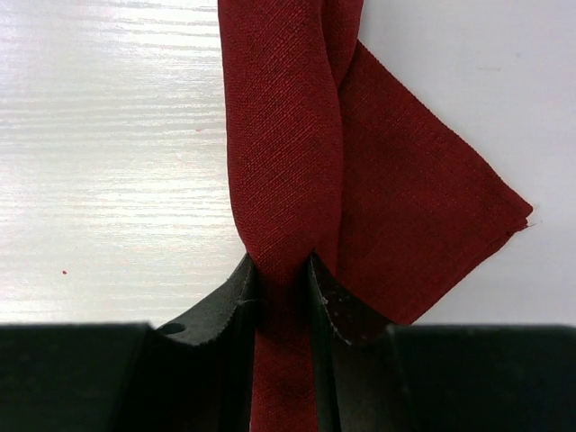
Point to the napkin, then give the depth in cm.
Answer: column 288, row 135, 12.8cm
